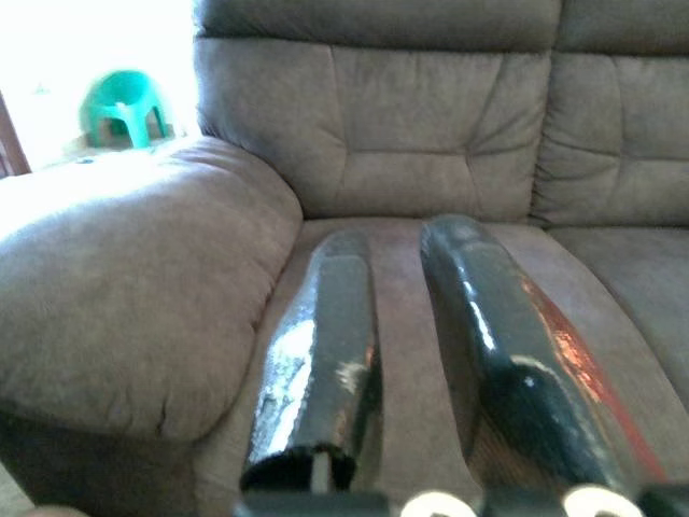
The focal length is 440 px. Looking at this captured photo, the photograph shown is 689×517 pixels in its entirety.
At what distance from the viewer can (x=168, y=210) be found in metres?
0.51

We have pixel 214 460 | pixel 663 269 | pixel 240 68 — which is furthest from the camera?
pixel 240 68

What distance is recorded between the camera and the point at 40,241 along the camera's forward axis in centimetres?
40.9

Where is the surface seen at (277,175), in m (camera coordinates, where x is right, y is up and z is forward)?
(-0.124, 0.134, 0.796)

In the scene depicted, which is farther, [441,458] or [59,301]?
[441,458]

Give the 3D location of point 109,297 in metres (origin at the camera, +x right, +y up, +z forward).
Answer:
(-0.202, -0.043, 0.371)

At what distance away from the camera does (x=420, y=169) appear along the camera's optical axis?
2.649 feet

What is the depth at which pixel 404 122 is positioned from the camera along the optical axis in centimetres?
79.6

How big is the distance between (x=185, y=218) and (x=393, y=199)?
414 millimetres

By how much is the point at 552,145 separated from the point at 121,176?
2.474 ft

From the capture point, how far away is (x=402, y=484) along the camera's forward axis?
0.41 m

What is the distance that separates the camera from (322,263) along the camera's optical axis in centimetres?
7.5

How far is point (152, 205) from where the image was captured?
51.0cm

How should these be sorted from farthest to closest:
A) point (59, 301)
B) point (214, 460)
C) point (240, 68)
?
point (240, 68), point (214, 460), point (59, 301)

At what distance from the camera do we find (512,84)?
2.660 feet

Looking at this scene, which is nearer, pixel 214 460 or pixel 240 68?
pixel 214 460

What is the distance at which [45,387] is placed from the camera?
334 millimetres

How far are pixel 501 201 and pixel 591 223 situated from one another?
0.611 ft

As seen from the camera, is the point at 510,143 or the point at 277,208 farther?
the point at 510,143

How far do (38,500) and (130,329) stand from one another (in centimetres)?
30.2

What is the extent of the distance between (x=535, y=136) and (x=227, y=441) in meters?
0.75

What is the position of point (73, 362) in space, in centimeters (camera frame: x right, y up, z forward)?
(-21.2, -9.0, 33.8)

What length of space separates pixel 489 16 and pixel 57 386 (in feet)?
2.72
